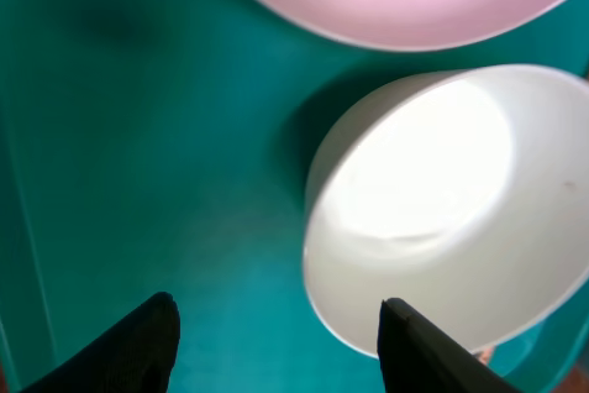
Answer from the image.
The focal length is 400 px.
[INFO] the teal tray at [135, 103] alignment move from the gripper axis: left by 53 millimetres and up by 29 millimetres
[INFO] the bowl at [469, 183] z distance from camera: 181 millimetres
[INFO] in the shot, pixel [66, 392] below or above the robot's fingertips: below
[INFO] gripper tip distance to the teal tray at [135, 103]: 96 millimetres
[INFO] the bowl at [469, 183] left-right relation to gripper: right
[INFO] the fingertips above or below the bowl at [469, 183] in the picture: below
